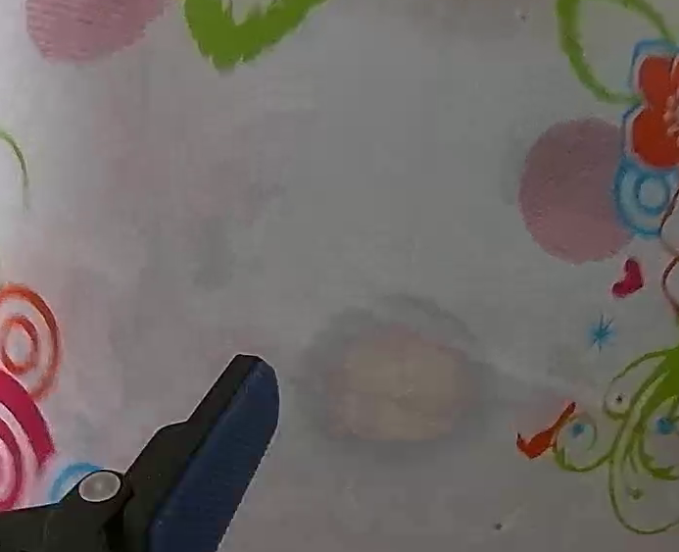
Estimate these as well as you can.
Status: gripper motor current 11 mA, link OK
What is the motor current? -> The gripper motor current is 11 mA.
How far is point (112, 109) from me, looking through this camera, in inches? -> 6.1 in.
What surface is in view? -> A pale, colourfully patterned cloth
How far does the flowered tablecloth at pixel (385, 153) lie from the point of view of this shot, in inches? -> 5.8 in.
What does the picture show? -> A black and blue gripper jaw reaches over a pale cloth printed with colourful flowers, swirls and circles, with a blurry beige patch near the middle.
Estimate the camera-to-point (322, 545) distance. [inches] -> 5.7 in.
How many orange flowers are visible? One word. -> One
